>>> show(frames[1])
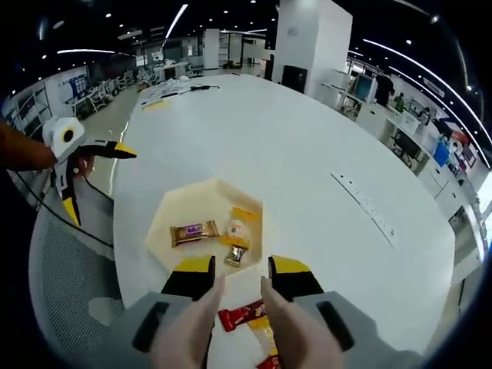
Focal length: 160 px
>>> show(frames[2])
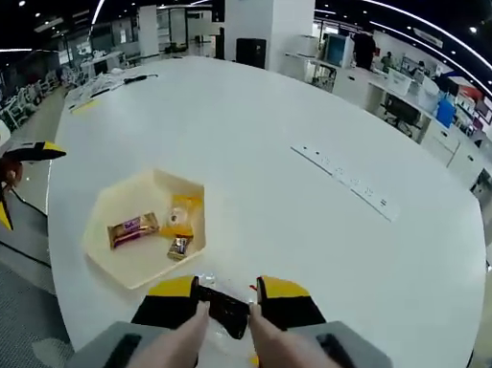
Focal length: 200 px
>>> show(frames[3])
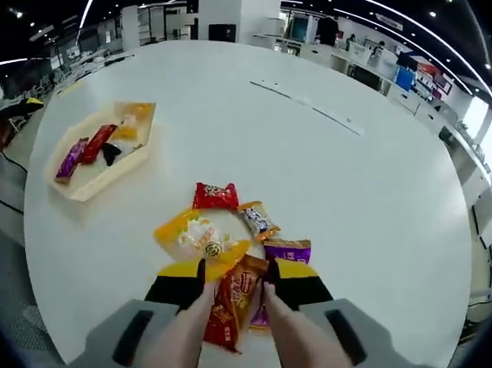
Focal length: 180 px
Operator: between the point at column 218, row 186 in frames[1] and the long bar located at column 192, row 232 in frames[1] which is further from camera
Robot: The point at column 218, row 186 in frames[1]
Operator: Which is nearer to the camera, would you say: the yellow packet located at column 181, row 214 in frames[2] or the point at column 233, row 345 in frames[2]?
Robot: The point at column 233, row 345 in frames[2]
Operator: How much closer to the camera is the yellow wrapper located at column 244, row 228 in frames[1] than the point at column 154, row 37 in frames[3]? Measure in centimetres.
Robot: 385.1cm
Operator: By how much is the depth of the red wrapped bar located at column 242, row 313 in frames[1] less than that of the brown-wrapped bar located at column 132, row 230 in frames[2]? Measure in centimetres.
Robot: 7.7cm
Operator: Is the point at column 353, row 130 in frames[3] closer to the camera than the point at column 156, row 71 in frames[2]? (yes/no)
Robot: Yes
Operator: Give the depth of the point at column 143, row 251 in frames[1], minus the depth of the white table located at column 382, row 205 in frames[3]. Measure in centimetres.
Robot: 4.5cm
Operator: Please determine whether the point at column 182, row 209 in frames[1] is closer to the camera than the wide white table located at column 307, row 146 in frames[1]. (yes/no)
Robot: Yes
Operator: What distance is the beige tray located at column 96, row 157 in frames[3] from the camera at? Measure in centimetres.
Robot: 19.7cm
